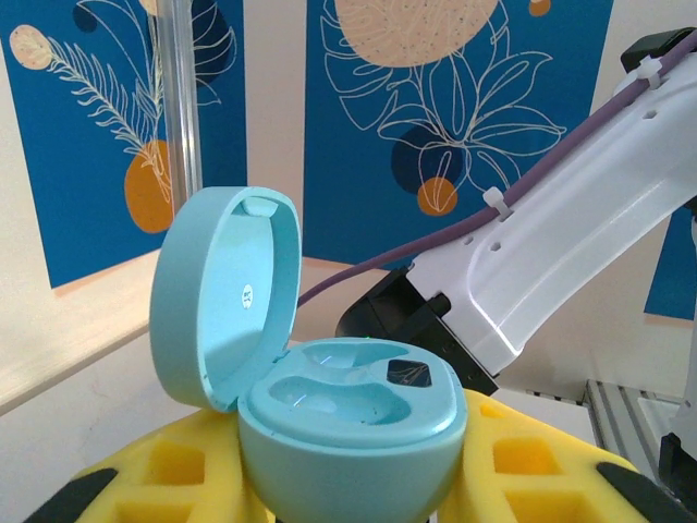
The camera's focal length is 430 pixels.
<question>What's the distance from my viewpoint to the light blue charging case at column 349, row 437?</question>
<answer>2.6in</answer>
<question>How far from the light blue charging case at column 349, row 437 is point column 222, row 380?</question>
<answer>1.3in</answer>
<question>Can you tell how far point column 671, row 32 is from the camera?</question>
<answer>8.9in</answer>
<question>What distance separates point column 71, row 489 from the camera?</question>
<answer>2.5in</answer>
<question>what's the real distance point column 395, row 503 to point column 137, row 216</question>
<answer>29.8in</answer>
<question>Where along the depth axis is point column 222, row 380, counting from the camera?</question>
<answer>3.3in</answer>
